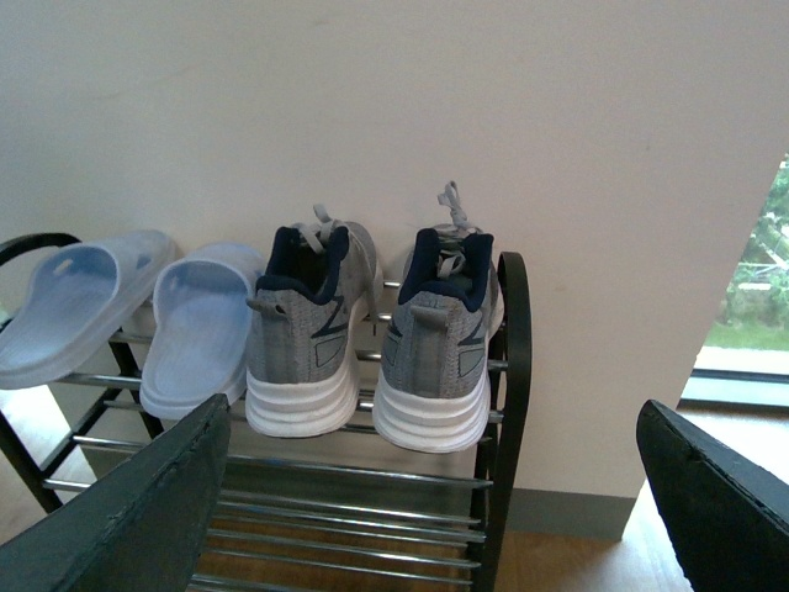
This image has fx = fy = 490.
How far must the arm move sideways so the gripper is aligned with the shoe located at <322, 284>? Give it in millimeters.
left: 65
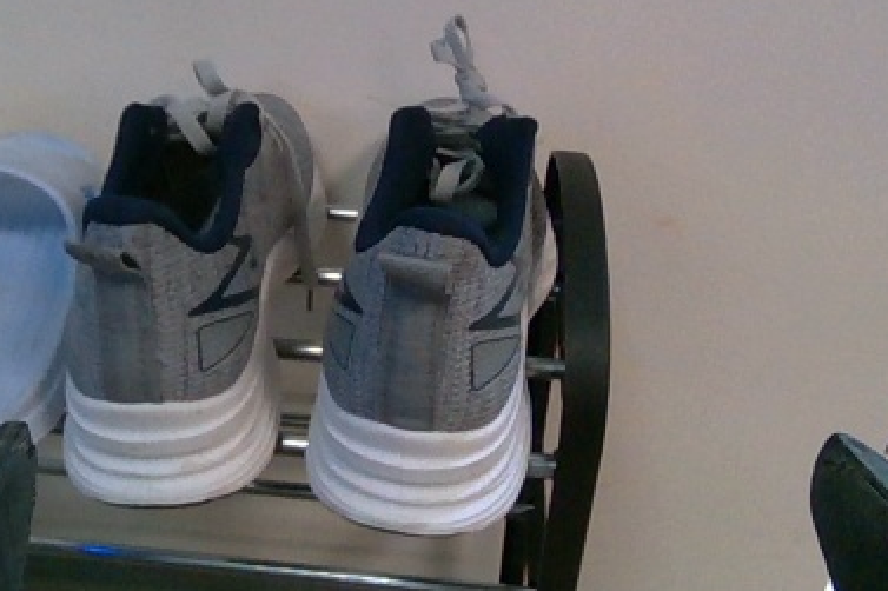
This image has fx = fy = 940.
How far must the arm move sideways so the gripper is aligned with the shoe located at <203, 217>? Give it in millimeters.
left: 64
